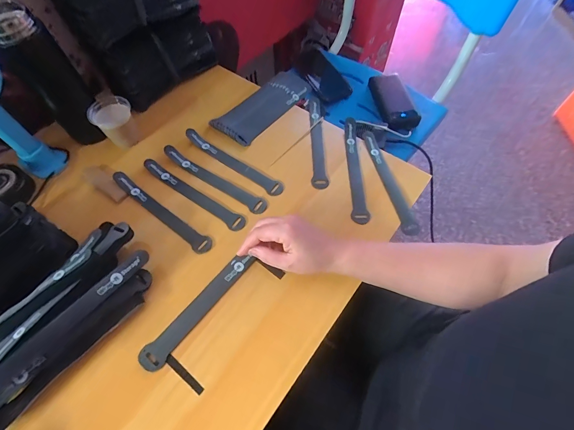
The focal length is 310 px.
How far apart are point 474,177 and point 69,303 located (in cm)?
144.2

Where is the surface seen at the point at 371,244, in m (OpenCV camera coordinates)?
(0.110, 0.039, 0.400)

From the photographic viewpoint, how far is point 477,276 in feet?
1.196

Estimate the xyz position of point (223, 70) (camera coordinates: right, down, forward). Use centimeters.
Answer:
(-13.8, -31.2, 66.2)

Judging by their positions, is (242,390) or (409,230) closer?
(242,390)

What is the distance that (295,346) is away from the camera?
374 millimetres

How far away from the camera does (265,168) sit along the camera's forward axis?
0.508 m

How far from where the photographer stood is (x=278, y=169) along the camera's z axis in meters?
0.503

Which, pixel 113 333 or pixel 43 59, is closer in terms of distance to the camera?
pixel 113 333

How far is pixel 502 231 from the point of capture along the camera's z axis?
116.9 centimetres

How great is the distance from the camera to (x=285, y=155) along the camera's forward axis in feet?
1.696

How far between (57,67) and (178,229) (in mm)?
325

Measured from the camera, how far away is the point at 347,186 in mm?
486

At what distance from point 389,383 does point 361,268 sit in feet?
0.433

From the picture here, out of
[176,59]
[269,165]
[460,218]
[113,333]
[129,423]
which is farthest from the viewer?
[460,218]

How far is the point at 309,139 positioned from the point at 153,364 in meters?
0.405

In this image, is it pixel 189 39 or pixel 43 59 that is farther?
pixel 189 39

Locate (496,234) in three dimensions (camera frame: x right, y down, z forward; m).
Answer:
(0.789, 0.072, 1.154)

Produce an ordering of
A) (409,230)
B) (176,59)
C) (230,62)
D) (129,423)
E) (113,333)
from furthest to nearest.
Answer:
(230,62) > (176,59) > (409,230) > (113,333) > (129,423)

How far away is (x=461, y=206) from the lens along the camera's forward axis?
118.3 centimetres

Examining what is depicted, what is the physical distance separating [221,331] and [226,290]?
0.051 metres

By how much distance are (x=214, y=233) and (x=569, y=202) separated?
1.711m

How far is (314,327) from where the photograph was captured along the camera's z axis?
1.250 ft
